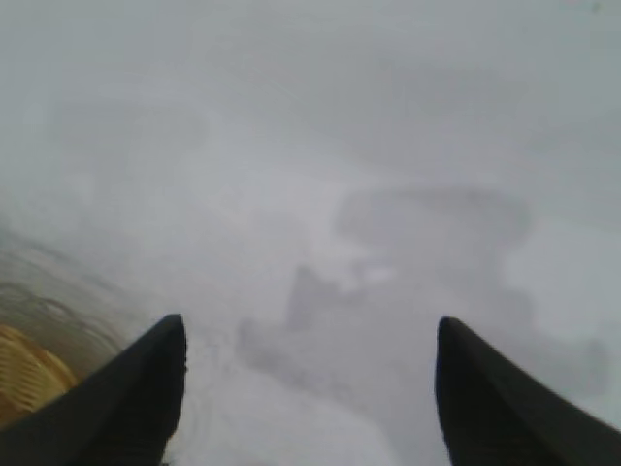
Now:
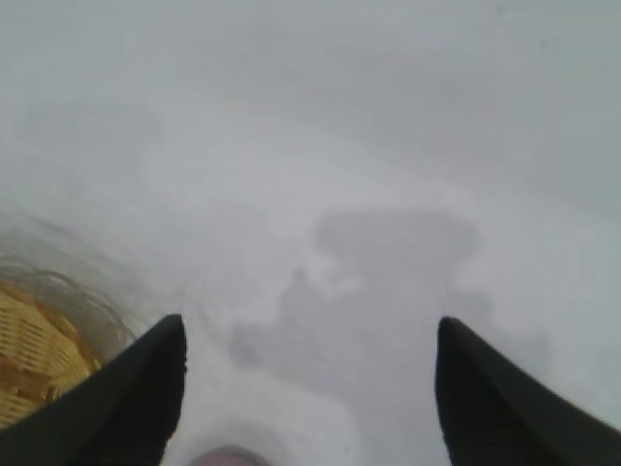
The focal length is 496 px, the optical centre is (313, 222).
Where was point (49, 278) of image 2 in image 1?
[47, 306]
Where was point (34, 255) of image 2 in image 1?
[30, 282]
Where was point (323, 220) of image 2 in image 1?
[340, 232]
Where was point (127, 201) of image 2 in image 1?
[125, 219]
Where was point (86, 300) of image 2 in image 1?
[85, 330]
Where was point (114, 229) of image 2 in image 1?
[112, 251]
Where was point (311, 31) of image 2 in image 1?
[319, 17]
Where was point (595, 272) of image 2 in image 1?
out of view
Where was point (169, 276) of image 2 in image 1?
[172, 301]
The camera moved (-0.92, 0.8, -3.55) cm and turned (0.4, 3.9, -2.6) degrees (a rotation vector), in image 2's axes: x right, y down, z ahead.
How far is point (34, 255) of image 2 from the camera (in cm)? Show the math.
Match in image 1: (30, 282)
Lens distortion: small
Without the rotation = (30, 282) rotated by (-0.4, -3.9, 2.6) degrees = (-20, 274)
Parallax in x = -20 - 34 = -54 px
Pixels from centre = -20 - 313 = -333 px
Depth = (focal length * move right - pixels from centre * move ahead) / parallax = (496 * (-0.92) - (-333) * (-3.55)) / (-54) = (-456.32 - 1182.15) / (-54) = -1638.47 / (-54) = 30.3 cm
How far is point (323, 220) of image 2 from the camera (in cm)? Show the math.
Match in image 1: (340, 232)
Lens distortion: small
Without the rotation = (340, 232) rotated by (-0.4, -3.9, 2.6) degrees = (306, 236)
Parallax in x = 306 - 323 = -17 px
Pixels from centre = 306 - 313 = -7 px
Depth = (focal length * move right - pixels from centre * move ahead) / parallax = (496 * (-0.92) - (-7) * (-3.55)) / (-17) = (-456.32 - 24.85) / (-17) = -481.17 / (-17) = 28.3 cm
